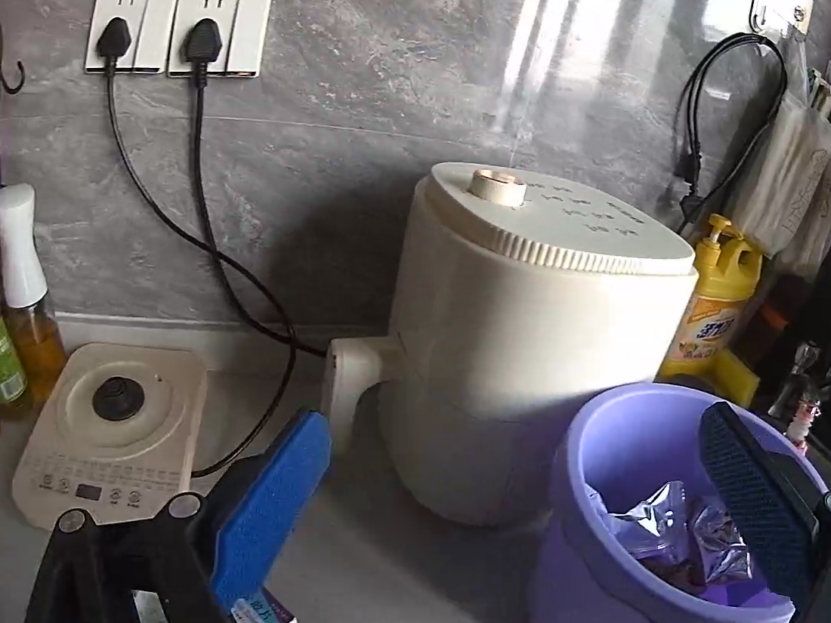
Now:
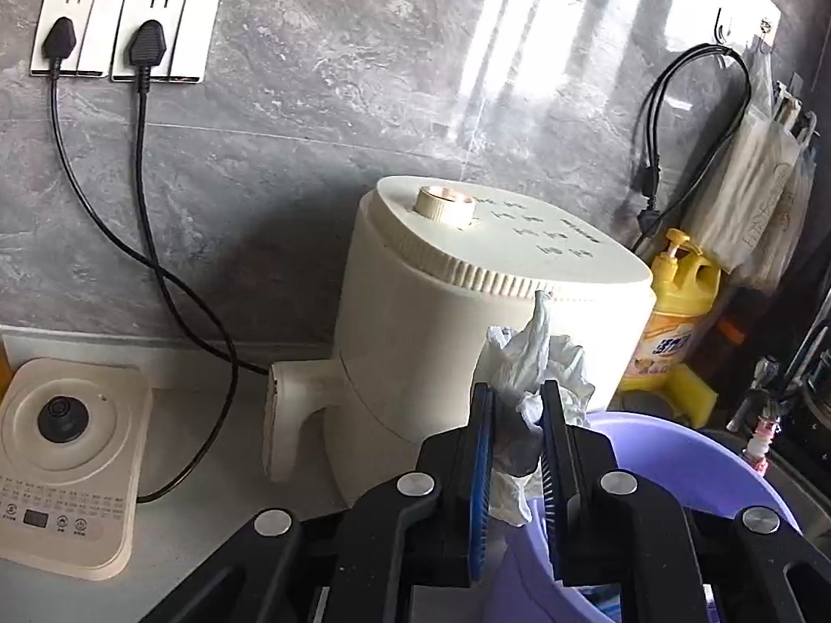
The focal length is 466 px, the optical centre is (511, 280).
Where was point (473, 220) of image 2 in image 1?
[524, 201]
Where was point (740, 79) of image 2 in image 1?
[776, 68]
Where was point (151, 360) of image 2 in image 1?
[207, 343]
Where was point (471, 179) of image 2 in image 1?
[520, 166]
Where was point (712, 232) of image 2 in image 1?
[752, 218]
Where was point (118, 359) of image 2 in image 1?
[174, 343]
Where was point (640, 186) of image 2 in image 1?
[682, 172]
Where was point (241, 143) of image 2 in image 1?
[298, 134]
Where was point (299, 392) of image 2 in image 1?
[358, 366]
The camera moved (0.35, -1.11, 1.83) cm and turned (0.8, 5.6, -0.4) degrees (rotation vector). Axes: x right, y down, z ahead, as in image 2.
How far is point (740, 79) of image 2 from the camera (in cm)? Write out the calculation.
In image 1: (776, 68)
Lens distortion: too large to triangulate
Depth by eye ≈ 56.2 cm
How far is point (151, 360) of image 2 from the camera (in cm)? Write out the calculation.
In image 1: (207, 343)
Lens distortion: too large to triangulate
Depth by eye ≈ 35.5 cm
